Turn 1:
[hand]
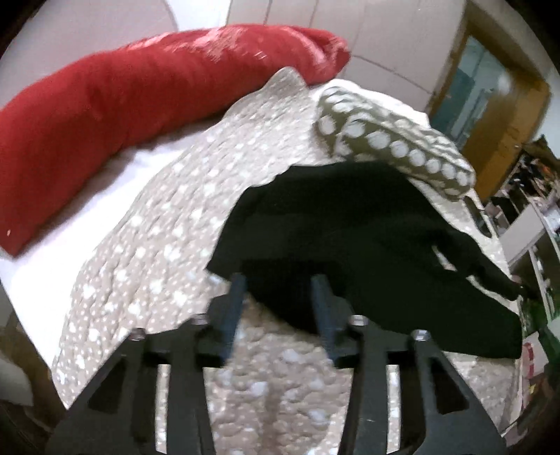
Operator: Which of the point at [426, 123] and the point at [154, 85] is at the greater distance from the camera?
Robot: the point at [426, 123]
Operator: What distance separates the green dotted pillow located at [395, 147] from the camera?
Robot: 0.330m
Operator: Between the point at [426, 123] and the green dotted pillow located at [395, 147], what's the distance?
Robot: 1.014m
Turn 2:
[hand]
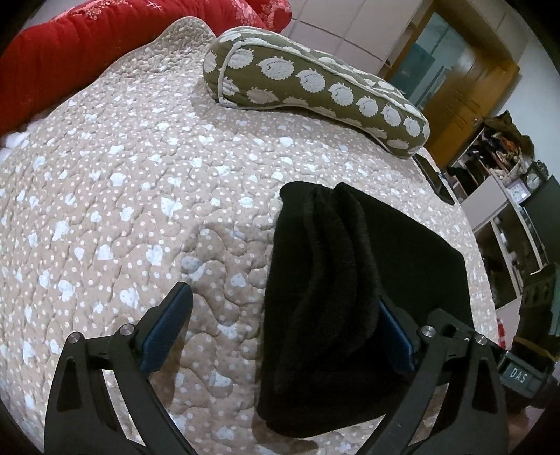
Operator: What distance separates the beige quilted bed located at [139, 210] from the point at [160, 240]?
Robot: 0.031m
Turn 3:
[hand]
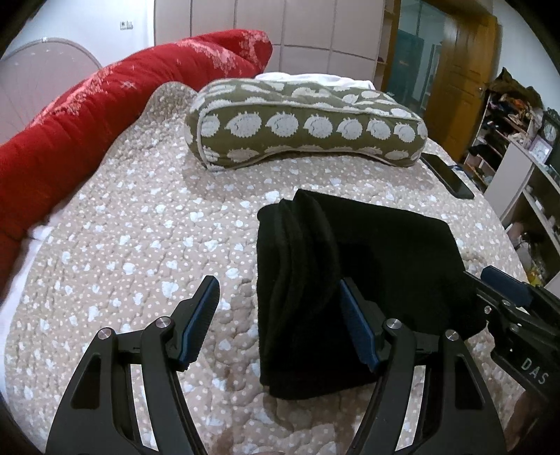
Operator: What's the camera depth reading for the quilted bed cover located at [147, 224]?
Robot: 0.225m
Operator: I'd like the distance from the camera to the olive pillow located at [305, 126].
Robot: 0.268m
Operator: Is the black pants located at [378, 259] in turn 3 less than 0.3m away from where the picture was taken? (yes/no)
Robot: yes
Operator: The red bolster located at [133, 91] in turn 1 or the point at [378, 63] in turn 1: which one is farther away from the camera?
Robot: the point at [378, 63] in turn 1
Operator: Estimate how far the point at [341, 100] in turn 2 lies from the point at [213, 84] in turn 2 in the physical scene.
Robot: 0.181m
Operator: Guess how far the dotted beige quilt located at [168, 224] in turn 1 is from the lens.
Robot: 0.213m
